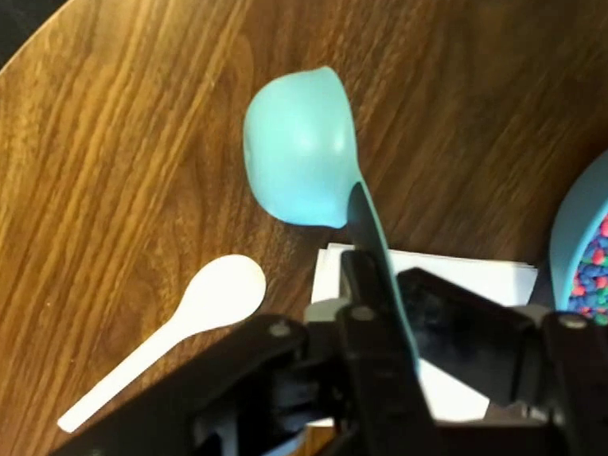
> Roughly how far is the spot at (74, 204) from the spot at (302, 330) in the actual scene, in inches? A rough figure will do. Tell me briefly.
Measured in 3D, the distance from the spot at (74, 204) to the spot at (302, 330) is 8 inches.
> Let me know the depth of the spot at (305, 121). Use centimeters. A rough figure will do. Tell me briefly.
The spot at (305, 121) sits 20 centimeters from the camera.
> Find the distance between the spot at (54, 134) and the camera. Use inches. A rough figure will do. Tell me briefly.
From the lens, the spot at (54, 134) is about 11 inches away.
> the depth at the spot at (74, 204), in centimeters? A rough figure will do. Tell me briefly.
The distance between the lens and the spot at (74, 204) is 29 centimeters.
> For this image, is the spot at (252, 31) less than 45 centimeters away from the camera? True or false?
True.
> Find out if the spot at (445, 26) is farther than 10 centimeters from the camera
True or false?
True.
